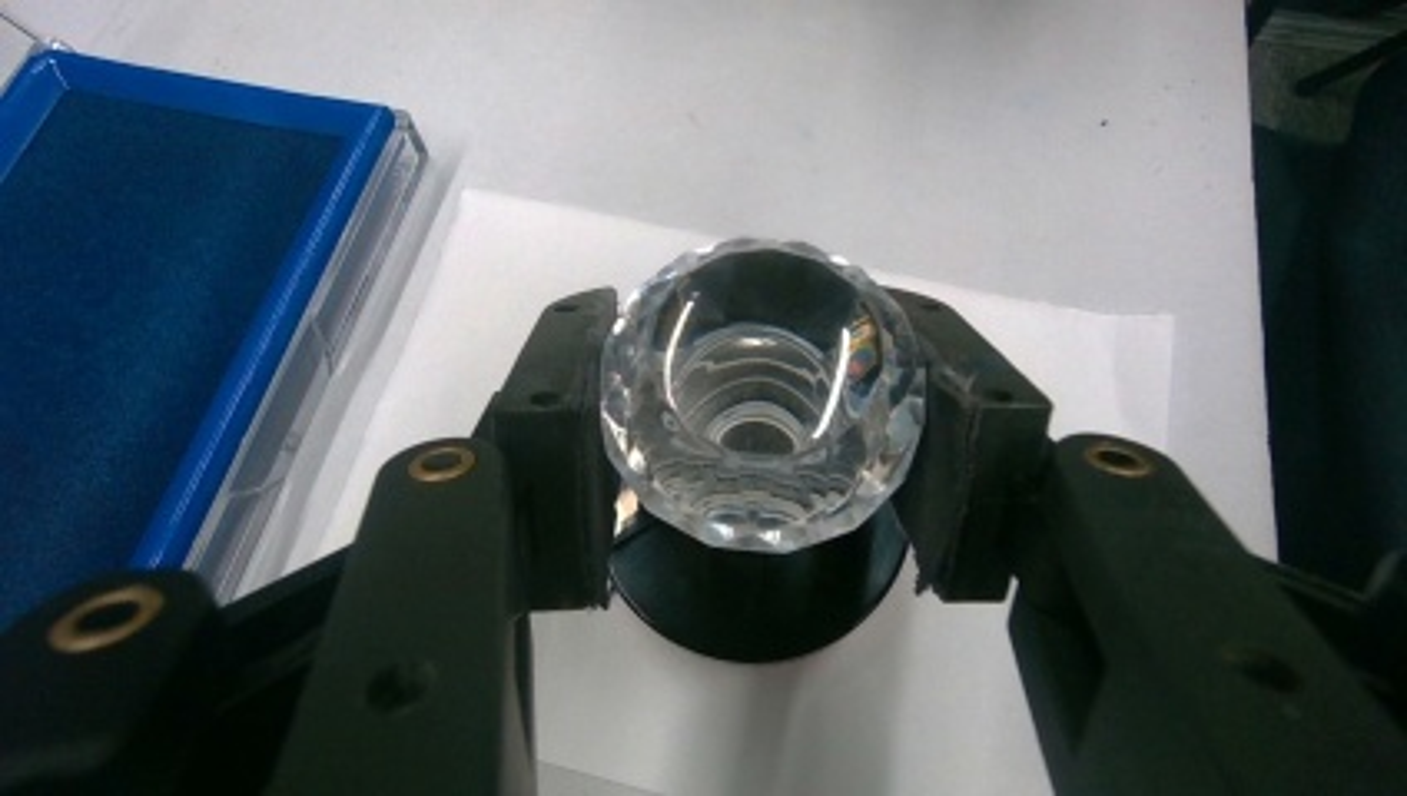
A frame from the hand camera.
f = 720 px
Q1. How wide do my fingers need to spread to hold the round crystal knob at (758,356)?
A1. roughly 38 mm

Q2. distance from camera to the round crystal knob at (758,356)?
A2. roughly 95 mm

